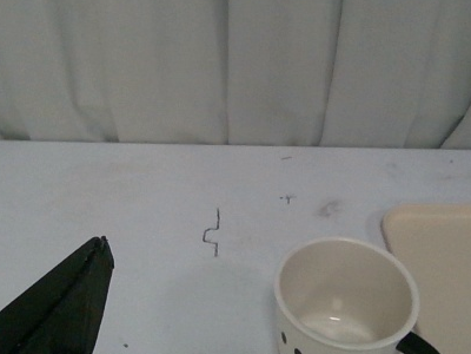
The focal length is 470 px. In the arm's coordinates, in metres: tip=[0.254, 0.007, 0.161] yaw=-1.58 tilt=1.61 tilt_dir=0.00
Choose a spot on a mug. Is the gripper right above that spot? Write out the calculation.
Mug: pixel (344, 326)
Going straight down, the gripper lands: below the image
Gap right in the image ≈ 0.076 m
Gap up in the image ≈ 0.191 m
Image right, in the arm's axes = (cos(yaw), sin(yaw)) = (cos(-1.58), sin(-1.58)) = (-0.009, -1.000)
Image up, in the arm's axes = (-sin(yaw), cos(yaw)) = (1.000, -0.009)
Move = gap right × image right + gap up × image up = 0.076 × (-0.009, -1.000) + 0.191 × (1.000, -0.009) = (0.190, -0.078) m
Target = tip + move = (0.254, 0.007) + (0.190, -0.078) = (0.444, -0.071) m
Length of the move = √(0.190² + (-0.078)²) = 0.205 m
Lined up (within 0.02 m)? 0.205 ≥ 0.02, so no
